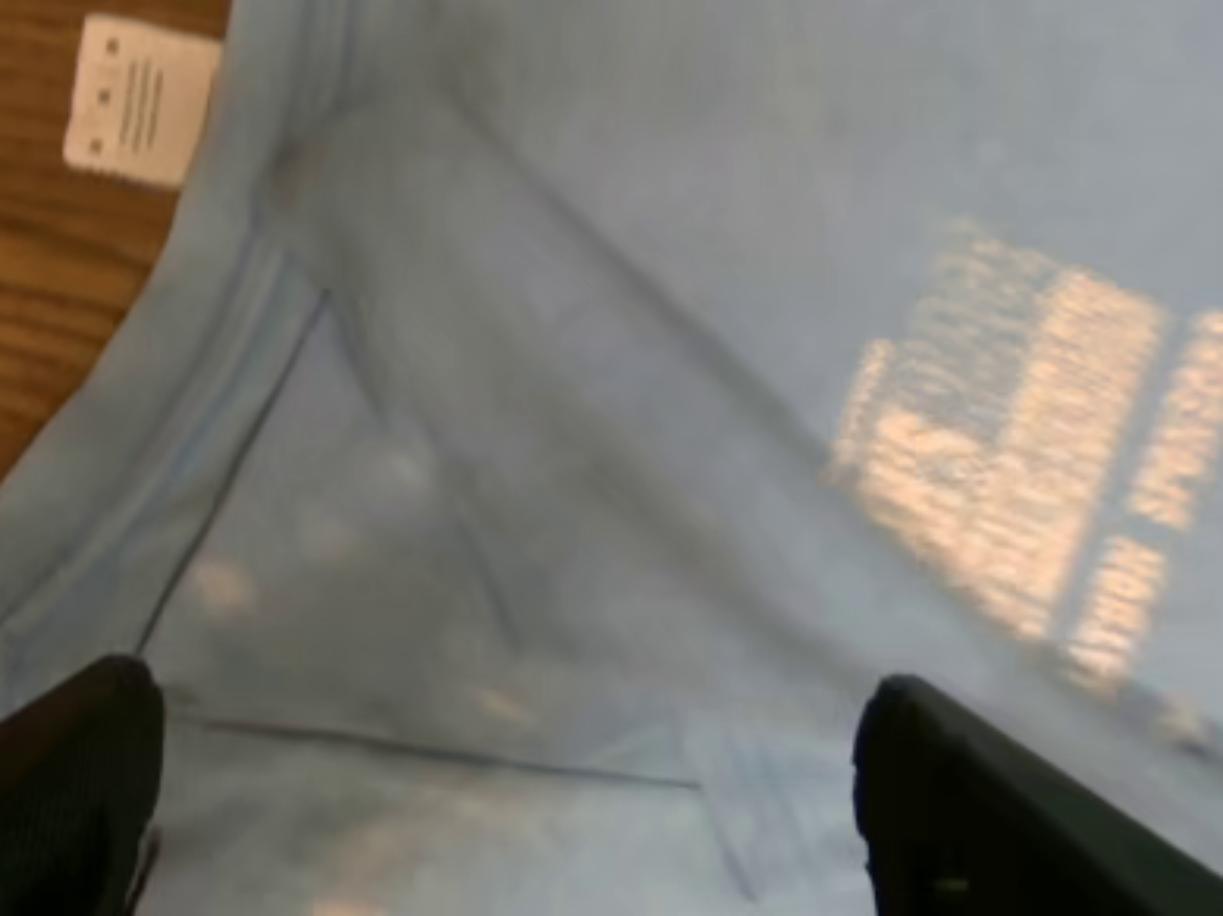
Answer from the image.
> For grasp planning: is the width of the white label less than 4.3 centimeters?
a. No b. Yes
b
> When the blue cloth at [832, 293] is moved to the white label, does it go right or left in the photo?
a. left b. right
a
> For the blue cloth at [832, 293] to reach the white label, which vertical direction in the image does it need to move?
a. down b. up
b
